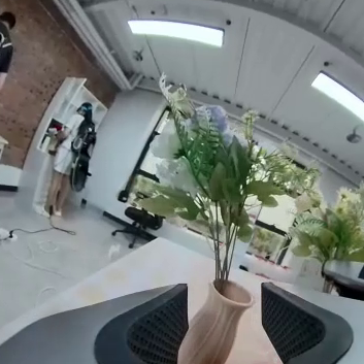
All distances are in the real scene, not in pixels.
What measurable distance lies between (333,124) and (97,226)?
13.397 feet

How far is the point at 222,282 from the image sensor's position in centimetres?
12.7

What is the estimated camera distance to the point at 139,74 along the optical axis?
3.205m

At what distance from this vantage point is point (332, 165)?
7.361 ft

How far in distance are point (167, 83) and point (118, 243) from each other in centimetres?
312.0

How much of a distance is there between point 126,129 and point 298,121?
129.05 inches

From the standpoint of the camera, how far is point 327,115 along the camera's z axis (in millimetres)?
1638

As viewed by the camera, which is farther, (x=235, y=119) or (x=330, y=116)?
(x=235, y=119)

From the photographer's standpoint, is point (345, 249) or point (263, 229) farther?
point (263, 229)

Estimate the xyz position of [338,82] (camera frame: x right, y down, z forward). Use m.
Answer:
(1.379, -1.065, 0.919)

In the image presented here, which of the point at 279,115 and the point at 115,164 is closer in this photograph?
the point at 279,115

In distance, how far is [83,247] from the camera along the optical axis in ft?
5.735

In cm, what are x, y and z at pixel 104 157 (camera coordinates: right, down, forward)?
(-159.7, -52.9, 326.4)

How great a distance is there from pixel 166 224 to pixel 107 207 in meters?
1.244

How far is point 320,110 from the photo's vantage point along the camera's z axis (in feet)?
5.449

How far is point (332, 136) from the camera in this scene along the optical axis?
6.199 feet

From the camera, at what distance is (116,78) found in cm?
298.3

